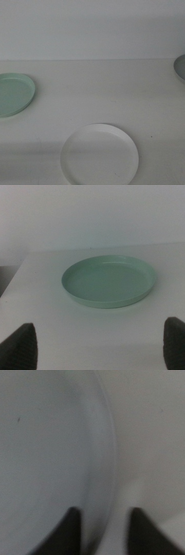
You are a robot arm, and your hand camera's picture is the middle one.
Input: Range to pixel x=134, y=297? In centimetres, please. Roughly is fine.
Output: 40 cm.
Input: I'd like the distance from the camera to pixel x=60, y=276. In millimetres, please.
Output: 526 mm.
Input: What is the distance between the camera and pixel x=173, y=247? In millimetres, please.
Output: 618 mm.
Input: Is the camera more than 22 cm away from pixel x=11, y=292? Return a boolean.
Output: True
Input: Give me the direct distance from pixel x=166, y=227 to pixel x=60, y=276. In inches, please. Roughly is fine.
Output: 12 in.
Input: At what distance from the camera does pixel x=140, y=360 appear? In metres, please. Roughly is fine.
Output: 0.30 m.
